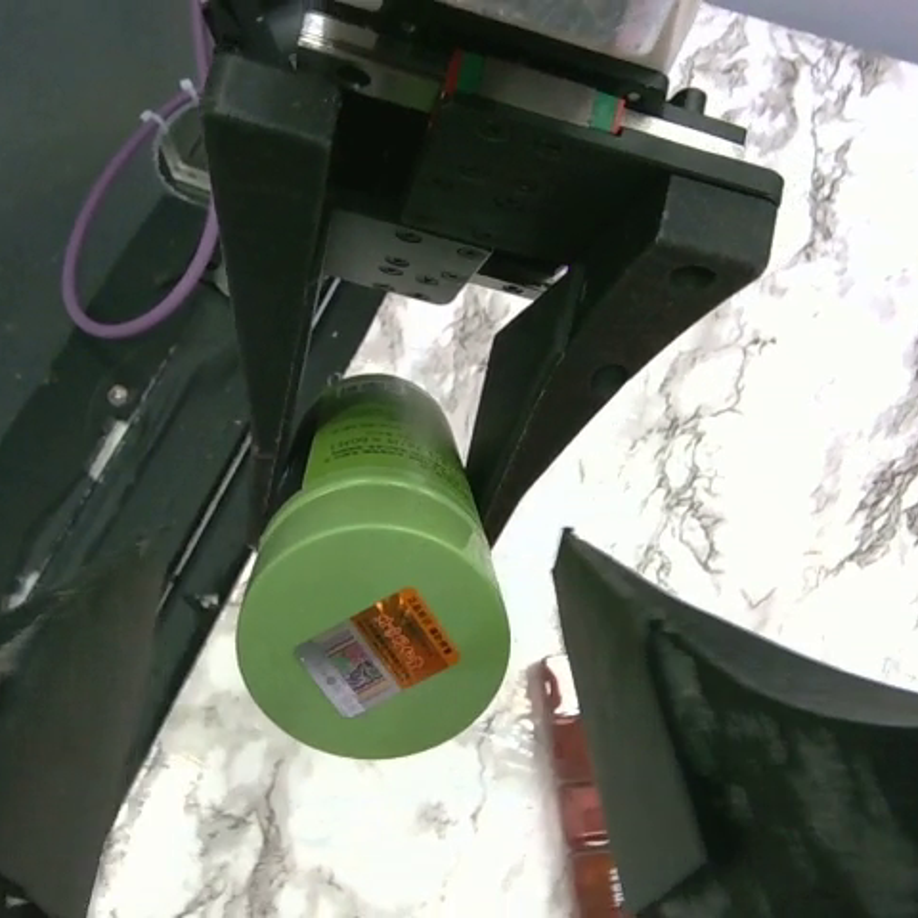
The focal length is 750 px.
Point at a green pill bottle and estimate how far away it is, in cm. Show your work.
Location: (373, 639)
Edge pixels: (245, 599), (484, 540)
Apparent size = √((484 − 245)² + (599 − 540)²) = 246 px
Actual size ≈ 4.4 cm
Depth = focal length × actual size ÷ apparent size = 750 × 4.4 ÷ 246 = 13.4 cm
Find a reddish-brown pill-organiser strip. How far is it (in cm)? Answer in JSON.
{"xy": [582, 821], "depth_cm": 34.1}
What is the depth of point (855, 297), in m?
0.45
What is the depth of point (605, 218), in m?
0.14
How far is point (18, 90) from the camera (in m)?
0.51
